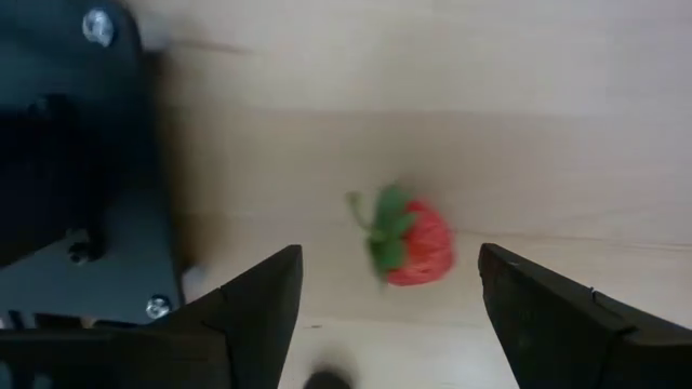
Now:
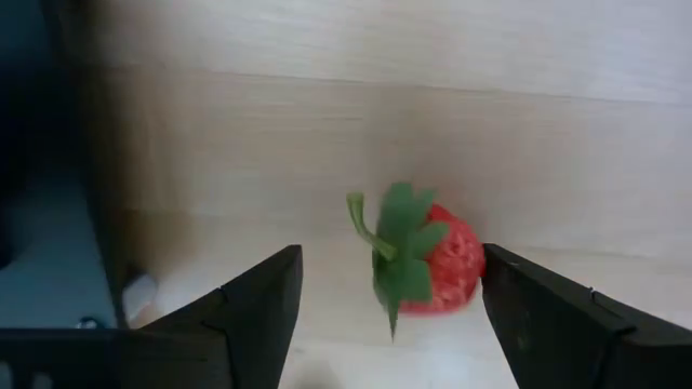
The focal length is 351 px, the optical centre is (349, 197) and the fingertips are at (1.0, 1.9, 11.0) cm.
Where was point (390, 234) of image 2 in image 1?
[381, 223]
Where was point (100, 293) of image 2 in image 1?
[167, 277]
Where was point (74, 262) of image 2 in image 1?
[148, 254]
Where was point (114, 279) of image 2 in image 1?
[176, 267]
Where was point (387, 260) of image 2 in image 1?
[378, 243]
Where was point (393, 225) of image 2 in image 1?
[382, 216]
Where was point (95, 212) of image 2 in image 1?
[166, 215]
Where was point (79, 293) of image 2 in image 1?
[151, 277]
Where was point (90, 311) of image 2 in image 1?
[159, 291]
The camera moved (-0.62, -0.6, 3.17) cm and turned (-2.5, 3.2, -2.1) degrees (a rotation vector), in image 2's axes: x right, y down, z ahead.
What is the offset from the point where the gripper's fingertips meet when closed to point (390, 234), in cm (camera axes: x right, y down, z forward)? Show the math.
Match in image 1: (381, 223)
Lens distortion: small
With the camera's turn undone = (381, 223) rotated by (2.5, -3.2, 2.1) degrees = (361, 208)
Disparity in x = 361 - 390 = -29 px
Pixels from centre = 361 - 349 = 12 px
Depth = (focal length · move right - pixels from centre · move ahead) / disparity = (351 · (-0.62) - 12 · 3.17) / (-29) = (-217.62 - 38.04) / (-29) = -255.66 / (-29) = 8.8 cm
Right of the camera = (x - centre x) · depth / focal length = (390 - 349) · 8.8 / 351 = 1.0 cm
Down from the camera = (y - centre y) · depth / focal length = (234 - 197) · 8.8 / 351 = 0.9 cm
From the fingertips = (right, down, depth) - fingertips = (1.0, 0.9, 8.8) - (1.0, 1.9, 11.0) = (0.0, -1.0, -2.2) cm
Between the fingers? maybe
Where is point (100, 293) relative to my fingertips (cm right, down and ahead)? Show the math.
Match in image 1: (167, 277)
Lens distortion: small
With the camera's turn undone = (167, 277) rotated by (2.5, -3.2, 2.1) degrees = (140, 256)
Disparity in x = 140 - 100 = 40 px
Pixels from centre = 140 - 349 = -209 px
Depth = (focal length · move right - pixels from centre · move ahead) / disparity = (351 · (-0.62) - (-209) · 3.17) / 40 = (-217.62 - (-662.53)) / 40 = 444.91 / 40 = 11.1 cm
Right of the camera = (x - centre x) · depth / focal length = (100 - 349) · 11.1 / 351 = -7.9 cm
Down from the camera = (y - centre y) · depth / focal length = (293 - 197) · 11.1 / 351 = 3.0 cm
From the fingertips = (right, down, depth) - fingertips = (-7.9, 3.0, 11.1) - (1.0, 1.9, 11.0) = (-8.9, 1.1, 0.1) cm
Between the fingers? no
